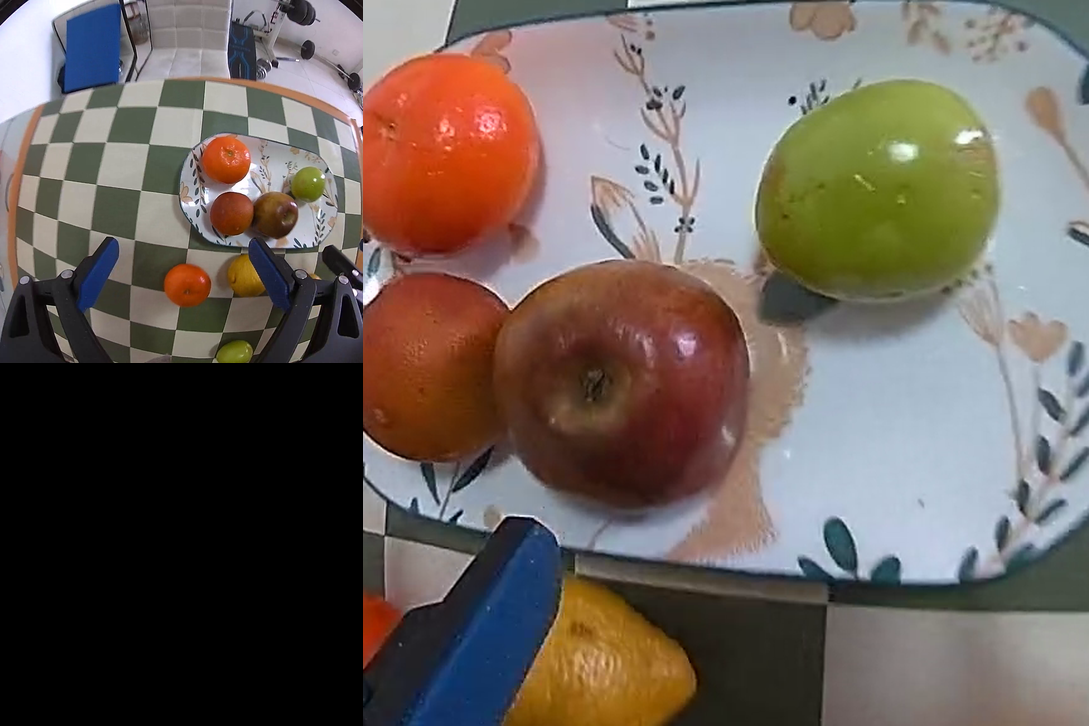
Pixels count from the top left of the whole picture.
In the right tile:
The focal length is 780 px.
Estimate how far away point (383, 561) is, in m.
0.236
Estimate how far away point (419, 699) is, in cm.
6.9
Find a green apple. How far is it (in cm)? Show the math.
Location: (873, 187)
Edges: (758, 191), (1001, 191)
Span in pixels = 1001 - 758 = 243 px
Actual span ≈ 5.8 cm
Depth = focal length · actual span / span in pixels = 780 · 5.8 / 243 = 18.6 cm
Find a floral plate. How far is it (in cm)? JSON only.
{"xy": [949, 467], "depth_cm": 20.5}
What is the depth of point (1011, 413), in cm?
20.6
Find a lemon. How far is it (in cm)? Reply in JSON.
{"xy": [584, 699], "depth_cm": 17.1}
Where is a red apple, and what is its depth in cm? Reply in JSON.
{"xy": [621, 384], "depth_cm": 16.6}
